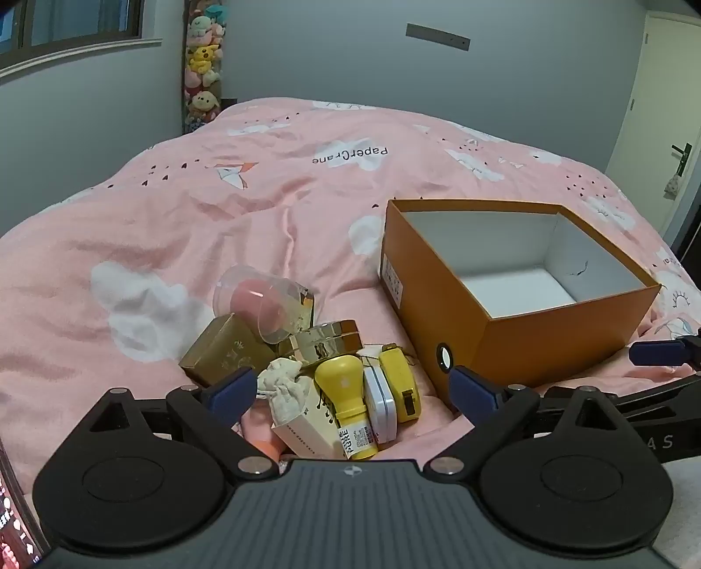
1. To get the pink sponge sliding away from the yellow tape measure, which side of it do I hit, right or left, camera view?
right
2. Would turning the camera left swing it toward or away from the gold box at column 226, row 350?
toward
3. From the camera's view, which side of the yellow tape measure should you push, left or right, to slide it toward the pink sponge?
right
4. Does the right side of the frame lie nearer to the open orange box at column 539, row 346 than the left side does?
yes
